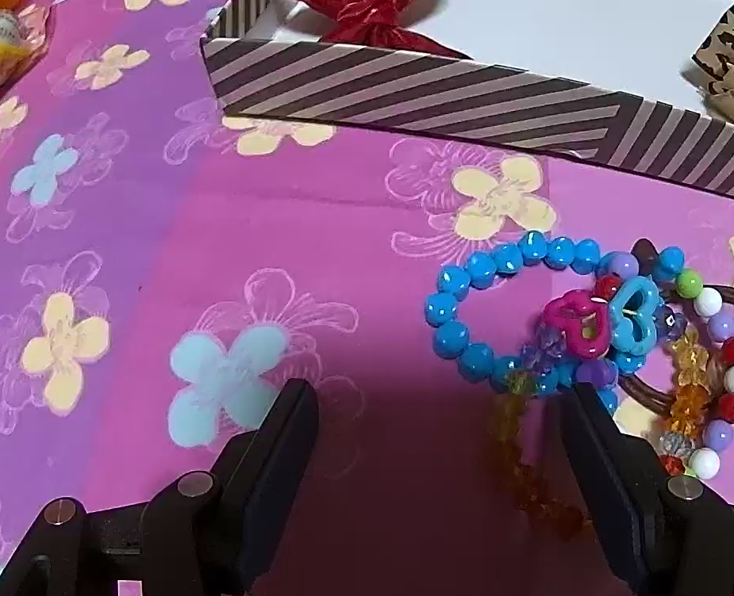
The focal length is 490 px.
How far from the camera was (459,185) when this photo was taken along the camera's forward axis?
16.1 centimetres

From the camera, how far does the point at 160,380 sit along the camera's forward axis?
0.443 feet

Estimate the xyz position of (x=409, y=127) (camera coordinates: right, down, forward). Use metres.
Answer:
(0.014, -0.062, 0.168)

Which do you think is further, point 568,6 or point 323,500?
point 568,6

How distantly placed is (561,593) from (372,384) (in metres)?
0.077

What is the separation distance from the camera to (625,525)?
65 mm

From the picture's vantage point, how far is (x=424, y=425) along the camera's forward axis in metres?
0.126

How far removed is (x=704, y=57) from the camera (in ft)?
0.558

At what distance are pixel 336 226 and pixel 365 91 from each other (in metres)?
0.048

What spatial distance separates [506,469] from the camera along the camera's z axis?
0.387 ft

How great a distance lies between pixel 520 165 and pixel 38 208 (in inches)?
7.63

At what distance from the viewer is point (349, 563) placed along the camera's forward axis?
0.111 m

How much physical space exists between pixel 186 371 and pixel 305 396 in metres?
0.049

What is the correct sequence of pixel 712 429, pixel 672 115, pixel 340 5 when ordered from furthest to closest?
1. pixel 340 5
2. pixel 672 115
3. pixel 712 429

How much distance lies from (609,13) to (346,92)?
17.0cm

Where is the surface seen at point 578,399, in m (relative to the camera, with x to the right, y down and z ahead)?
(0.045, 0.023, 0.098)

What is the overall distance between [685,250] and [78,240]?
0.221m

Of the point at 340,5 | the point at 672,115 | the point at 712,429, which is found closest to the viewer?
the point at 712,429

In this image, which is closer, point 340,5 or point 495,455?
point 495,455

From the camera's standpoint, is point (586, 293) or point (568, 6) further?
point (568, 6)

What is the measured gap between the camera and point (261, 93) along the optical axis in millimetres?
167

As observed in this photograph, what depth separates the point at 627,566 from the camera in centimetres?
6.0

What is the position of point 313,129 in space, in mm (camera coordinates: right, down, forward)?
(-22, -63, 176)
